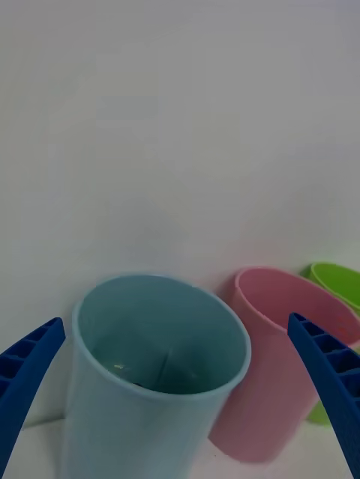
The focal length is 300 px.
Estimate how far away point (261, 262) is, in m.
0.44
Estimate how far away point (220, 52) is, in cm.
27.9
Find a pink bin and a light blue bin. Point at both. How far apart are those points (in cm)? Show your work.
Pink bin: at (277, 390), depth ≈ 34.5 cm
Light blue bin: at (148, 373), depth ≈ 38.9 cm
Difference in the image plane ≈ 15.7 cm
Depth difference = 38.9 - 34.5 = 4.4 cm
Total distance = √(difference in the image plane² + depth difference²) = √(15.7² + 4.4²) = 16.3 cm
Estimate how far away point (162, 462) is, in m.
0.25
